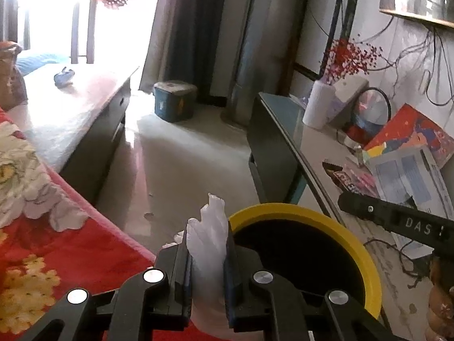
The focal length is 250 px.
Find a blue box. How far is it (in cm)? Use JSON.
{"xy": [174, 101], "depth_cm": 171.8}
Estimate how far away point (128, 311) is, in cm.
5.7
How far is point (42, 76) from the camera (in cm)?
112.7
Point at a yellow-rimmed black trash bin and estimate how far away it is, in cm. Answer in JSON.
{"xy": [362, 258], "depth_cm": 32.0}
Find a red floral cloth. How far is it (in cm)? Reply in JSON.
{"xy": [21, 226], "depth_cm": 20.7}
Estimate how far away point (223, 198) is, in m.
1.19
